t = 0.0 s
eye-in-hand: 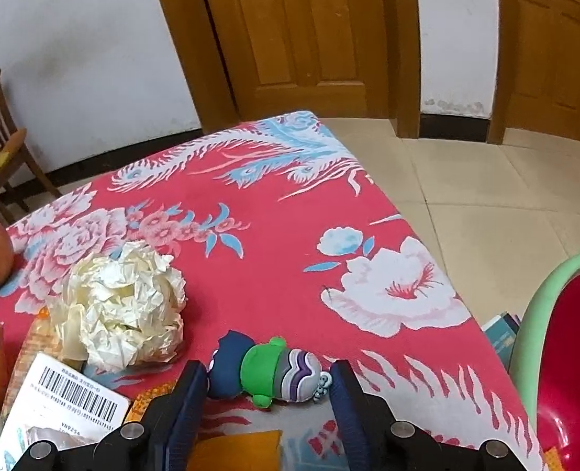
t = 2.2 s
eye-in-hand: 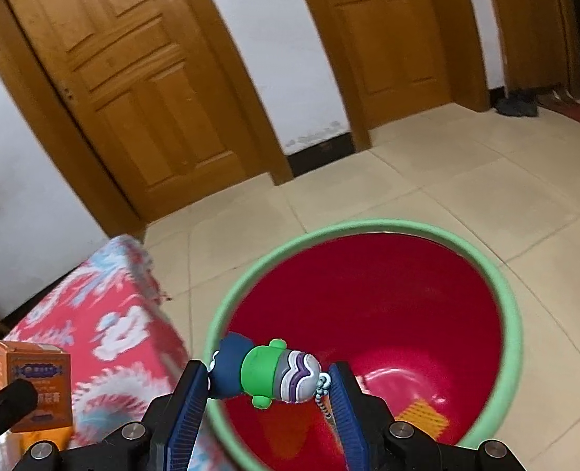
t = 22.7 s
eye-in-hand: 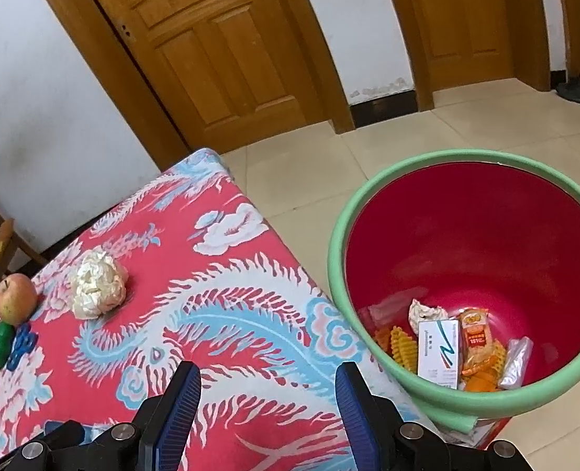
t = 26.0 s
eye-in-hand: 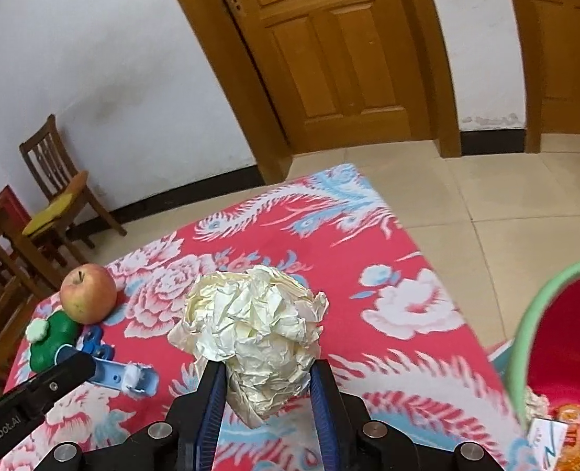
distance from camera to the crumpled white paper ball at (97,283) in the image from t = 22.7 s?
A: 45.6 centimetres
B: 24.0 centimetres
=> B
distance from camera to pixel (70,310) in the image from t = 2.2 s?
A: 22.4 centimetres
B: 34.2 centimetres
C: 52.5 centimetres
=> B
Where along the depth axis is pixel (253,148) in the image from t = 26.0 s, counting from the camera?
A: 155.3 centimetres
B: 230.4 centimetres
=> A
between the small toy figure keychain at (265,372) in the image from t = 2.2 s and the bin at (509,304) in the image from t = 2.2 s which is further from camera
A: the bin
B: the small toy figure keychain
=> A
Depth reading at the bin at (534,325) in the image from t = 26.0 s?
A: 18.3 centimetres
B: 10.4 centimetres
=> A
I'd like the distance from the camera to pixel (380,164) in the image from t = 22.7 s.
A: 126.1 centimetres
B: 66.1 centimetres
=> A
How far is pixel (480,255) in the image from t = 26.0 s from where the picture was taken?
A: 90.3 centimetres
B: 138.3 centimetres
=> A
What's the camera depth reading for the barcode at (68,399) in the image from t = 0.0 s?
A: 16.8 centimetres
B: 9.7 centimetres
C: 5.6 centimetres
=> B
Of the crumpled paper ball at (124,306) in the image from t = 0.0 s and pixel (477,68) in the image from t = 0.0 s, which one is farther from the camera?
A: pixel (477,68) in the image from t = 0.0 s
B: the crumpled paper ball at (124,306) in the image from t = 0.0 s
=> A
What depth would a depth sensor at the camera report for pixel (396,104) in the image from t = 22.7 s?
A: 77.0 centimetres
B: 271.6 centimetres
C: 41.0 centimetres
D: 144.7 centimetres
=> D
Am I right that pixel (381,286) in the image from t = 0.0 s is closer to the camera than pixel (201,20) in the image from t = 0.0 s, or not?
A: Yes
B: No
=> A
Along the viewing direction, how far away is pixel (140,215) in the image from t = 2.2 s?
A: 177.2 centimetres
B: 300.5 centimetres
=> A
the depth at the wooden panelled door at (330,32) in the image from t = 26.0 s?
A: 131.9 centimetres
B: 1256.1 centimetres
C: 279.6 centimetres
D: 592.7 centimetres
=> A
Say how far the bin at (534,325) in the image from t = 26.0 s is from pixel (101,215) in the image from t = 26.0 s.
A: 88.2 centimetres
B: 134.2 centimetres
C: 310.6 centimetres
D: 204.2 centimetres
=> D
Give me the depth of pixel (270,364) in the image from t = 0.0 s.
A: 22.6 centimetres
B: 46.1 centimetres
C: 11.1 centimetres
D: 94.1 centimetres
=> C
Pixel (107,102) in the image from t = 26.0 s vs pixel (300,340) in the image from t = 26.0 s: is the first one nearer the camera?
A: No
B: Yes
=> A
